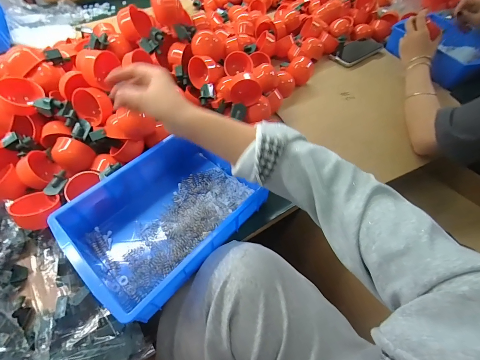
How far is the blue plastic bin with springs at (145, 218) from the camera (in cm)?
41.9
